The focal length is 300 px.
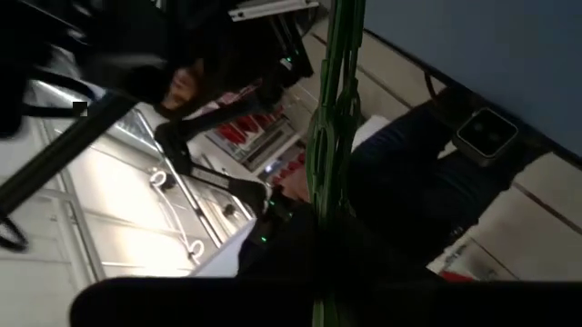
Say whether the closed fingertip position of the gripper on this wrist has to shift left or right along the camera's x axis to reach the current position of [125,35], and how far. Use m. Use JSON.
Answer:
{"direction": "left", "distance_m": 0.112}

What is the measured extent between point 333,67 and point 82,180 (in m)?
3.881

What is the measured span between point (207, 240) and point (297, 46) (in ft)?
12.800

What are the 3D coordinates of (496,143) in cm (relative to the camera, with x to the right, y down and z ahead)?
(20.7, -2.2, 29.9)

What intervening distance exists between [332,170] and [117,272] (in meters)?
3.422

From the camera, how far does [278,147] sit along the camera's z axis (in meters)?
4.851

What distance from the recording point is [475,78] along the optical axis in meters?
0.303

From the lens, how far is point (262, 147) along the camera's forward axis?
480.4 cm

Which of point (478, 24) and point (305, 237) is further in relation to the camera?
point (478, 24)

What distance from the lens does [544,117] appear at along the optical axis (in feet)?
0.879

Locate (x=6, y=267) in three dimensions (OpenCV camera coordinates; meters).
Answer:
(-2.064, 0.740, 2.109)

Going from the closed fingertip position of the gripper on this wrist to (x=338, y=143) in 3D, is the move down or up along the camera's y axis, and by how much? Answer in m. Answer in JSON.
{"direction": "up", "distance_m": 0.025}

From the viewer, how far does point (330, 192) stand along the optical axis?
0.317 feet

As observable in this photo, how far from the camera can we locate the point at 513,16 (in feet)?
0.732

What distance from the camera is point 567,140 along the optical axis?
0.266 m

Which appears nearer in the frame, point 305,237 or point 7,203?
point 305,237

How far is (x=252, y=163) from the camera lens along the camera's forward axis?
4.759 m

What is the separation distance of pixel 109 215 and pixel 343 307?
3745 millimetres

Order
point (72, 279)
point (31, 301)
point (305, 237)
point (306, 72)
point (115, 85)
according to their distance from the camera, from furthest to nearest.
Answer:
point (72, 279) → point (31, 301) → point (306, 72) → point (115, 85) → point (305, 237)

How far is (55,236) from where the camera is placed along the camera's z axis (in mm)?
2517

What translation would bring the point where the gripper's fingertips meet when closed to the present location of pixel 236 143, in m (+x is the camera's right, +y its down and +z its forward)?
(-0.918, -0.352, 4.631)

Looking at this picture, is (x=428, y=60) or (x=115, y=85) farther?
(x=428, y=60)

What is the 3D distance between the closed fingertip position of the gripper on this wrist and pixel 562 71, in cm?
24.3

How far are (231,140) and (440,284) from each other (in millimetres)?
4815

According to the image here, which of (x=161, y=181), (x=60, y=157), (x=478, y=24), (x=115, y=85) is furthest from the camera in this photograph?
(x=161, y=181)

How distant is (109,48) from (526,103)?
0.342 m

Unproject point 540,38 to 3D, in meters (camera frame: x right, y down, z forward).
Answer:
(0.185, -0.094, 0.219)
